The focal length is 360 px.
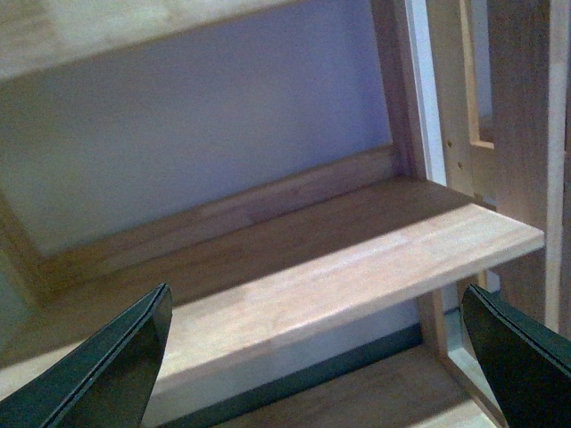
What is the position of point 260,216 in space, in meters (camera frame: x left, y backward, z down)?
(0.040, -0.579, -0.003)

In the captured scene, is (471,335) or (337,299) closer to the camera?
(471,335)

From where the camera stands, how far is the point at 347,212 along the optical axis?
1.723 ft

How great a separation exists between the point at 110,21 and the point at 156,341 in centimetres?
21.0

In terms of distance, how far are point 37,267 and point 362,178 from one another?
1.736 feet

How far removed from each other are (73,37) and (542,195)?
0.404m

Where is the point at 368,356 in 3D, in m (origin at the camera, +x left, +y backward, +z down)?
(-0.176, -0.759, 0.296)

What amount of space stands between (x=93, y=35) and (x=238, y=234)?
1.229 feet

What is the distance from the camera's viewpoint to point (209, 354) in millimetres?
325

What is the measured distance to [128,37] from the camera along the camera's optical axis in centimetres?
21.9

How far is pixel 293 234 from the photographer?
50.6 cm

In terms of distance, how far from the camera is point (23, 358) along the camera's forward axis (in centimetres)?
40.4

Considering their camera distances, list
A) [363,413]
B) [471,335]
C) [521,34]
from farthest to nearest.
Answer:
[363,413], [521,34], [471,335]

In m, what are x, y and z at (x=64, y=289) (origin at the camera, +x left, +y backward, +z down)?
(0.348, -0.554, 0.112)

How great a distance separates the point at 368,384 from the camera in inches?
27.76

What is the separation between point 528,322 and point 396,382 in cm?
69.7

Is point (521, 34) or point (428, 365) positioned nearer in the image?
point (521, 34)

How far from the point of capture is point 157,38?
8.83 inches

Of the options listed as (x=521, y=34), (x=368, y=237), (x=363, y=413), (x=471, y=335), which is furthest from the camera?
(x=363, y=413)

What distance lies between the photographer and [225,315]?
375mm

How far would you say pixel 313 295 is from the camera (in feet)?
1.189

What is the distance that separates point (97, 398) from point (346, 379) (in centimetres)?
74.3

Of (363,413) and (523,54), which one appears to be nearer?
(523,54)
